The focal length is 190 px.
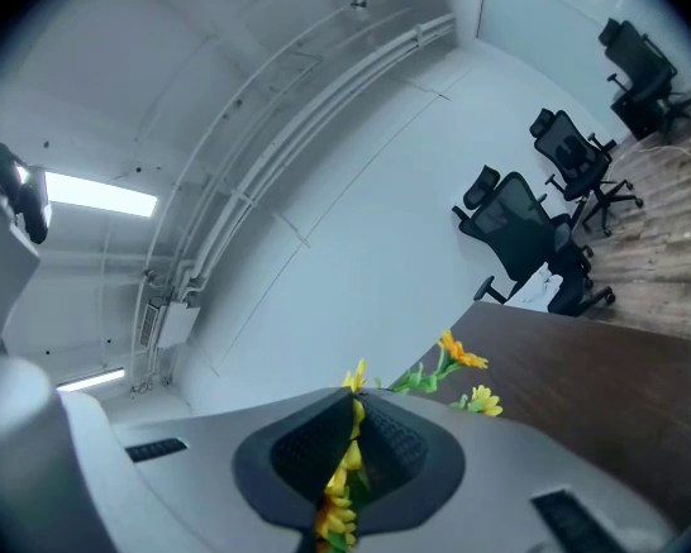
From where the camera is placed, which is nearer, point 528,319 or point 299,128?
point 528,319

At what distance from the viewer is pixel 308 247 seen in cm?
203.4

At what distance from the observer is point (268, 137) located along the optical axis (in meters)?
2.098

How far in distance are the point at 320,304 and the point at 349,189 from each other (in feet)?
4.083

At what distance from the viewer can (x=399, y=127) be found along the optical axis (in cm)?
177.1

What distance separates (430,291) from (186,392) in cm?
470.2

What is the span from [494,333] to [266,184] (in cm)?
215.0

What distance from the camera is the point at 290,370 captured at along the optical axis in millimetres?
2078

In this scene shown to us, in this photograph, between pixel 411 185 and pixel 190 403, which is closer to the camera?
pixel 411 185

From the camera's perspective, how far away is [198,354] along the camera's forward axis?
2.617 meters

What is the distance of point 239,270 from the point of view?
2.322 meters

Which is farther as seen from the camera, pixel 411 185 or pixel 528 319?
pixel 411 185

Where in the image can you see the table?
[618, 389]

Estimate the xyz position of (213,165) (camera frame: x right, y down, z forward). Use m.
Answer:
(-1.617, -1.383, 1.920)

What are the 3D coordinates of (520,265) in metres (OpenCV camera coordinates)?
(1.151, -0.094, 0.987)

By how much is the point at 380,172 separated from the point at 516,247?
1425 mm

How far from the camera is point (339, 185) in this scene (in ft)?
6.399

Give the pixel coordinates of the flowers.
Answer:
(337,495)

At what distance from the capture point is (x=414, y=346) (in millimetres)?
1686
